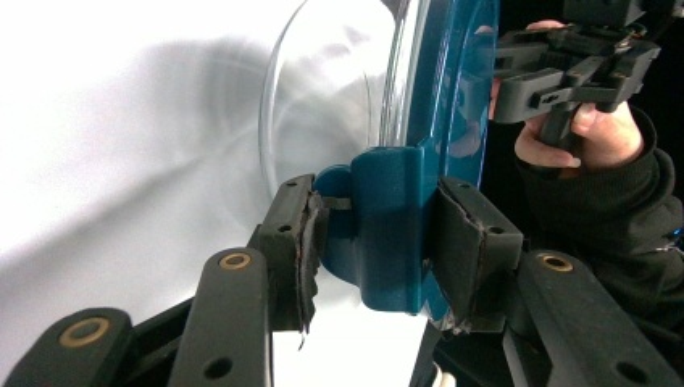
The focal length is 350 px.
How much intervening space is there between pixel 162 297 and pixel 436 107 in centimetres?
10.9

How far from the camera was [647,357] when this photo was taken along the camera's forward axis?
1.83 inches

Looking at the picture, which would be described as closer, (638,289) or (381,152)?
(381,152)

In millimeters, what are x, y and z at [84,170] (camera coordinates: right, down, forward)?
(-85, -8, 115)

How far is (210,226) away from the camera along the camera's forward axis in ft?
0.462

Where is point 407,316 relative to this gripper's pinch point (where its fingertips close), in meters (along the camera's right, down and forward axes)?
(0.031, 0.068, 0.102)

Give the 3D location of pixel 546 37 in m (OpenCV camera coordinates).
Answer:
(0.143, -0.110, 0.244)

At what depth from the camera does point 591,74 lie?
0.194 metres

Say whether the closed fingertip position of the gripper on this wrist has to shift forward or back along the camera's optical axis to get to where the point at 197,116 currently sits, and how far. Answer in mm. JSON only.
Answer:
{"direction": "forward", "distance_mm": 39}

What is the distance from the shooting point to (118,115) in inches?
5.05

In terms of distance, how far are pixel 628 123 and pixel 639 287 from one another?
0.177 m

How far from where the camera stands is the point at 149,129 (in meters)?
0.135

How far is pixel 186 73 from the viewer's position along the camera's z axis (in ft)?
0.508

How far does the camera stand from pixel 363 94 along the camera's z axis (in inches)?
10.29

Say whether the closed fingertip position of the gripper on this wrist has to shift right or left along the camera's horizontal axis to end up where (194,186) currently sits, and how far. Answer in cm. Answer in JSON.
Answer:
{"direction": "left", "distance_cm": 6.9}

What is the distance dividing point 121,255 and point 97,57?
0.075m

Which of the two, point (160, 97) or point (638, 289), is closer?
point (160, 97)

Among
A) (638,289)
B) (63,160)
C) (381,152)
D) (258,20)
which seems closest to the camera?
(381,152)

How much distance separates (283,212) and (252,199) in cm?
8.1

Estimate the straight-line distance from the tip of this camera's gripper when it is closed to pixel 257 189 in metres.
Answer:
0.070

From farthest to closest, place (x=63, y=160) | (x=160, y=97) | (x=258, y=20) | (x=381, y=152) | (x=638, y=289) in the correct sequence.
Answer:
(x=638, y=289) → (x=258, y=20) → (x=160, y=97) → (x=63, y=160) → (x=381, y=152)

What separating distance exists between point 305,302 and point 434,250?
3.9 cm

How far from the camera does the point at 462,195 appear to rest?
0.295 ft

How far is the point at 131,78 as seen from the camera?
13.6cm

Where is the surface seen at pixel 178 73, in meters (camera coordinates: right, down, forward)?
(-0.071, -0.053, 0.152)

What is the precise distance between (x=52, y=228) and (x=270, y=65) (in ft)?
0.429
